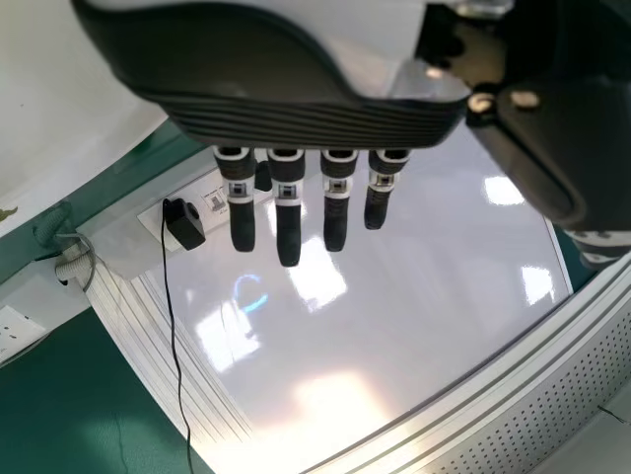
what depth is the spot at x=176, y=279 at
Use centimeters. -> 51.0 cm
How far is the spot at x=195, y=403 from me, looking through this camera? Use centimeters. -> 52.9 cm
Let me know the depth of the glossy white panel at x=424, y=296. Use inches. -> 22.9 in
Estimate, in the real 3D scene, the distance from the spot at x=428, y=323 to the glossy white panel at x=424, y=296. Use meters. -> 0.046 m
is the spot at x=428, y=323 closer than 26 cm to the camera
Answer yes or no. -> no
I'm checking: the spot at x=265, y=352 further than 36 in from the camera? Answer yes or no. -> no
